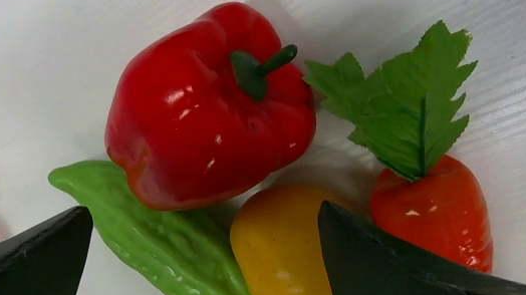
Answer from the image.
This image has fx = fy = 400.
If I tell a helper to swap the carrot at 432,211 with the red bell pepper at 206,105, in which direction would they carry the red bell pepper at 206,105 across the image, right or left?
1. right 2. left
1
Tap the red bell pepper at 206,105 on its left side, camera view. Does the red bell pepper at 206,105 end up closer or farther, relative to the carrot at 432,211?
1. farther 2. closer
2
